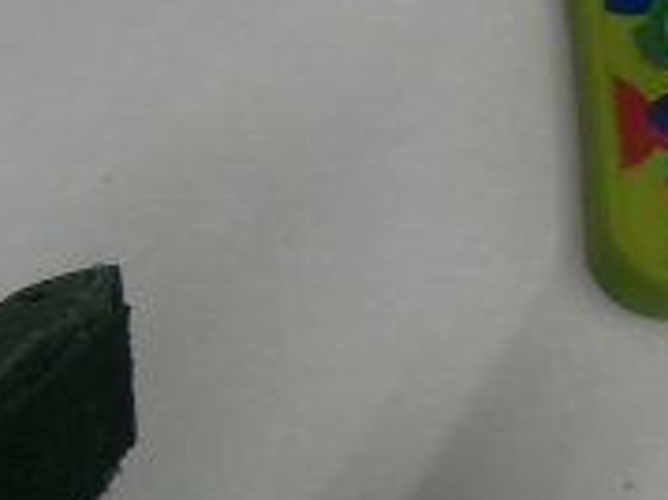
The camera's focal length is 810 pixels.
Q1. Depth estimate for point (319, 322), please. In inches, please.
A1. 6.6

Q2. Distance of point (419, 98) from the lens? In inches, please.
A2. 7.8

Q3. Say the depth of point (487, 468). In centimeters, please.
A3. 15.5

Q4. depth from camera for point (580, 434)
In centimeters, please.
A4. 15.9

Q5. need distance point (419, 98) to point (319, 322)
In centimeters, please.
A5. 6.5

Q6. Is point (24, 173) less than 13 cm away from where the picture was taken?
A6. no

